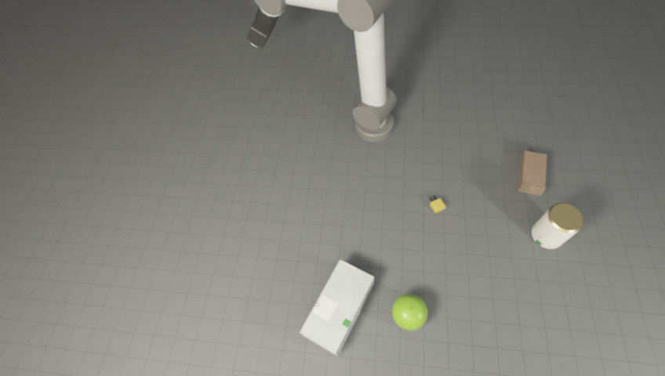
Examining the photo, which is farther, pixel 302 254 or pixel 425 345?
pixel 302 254

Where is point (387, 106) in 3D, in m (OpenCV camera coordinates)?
(0.149, -0.222, 1.041)

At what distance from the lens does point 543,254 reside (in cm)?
91.9

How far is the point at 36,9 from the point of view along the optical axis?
5.284ft

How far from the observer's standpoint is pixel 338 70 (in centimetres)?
128.0

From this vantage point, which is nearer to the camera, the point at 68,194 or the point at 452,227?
the point at 452,227

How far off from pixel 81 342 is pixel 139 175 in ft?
1.543

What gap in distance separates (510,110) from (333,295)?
2.507 feet

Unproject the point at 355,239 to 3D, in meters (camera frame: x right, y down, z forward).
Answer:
(0.060, 0.133, 0.981)

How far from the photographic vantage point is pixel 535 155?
1015 millimetres

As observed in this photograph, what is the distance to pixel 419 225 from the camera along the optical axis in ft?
3.226

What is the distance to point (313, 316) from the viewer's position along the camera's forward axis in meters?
0.838

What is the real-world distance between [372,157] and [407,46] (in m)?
0.472

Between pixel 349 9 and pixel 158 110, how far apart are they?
79.0 centimetres

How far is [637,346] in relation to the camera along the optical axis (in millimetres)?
807

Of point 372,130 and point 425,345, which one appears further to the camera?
point 372,130

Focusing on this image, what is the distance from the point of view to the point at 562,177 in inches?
39.94
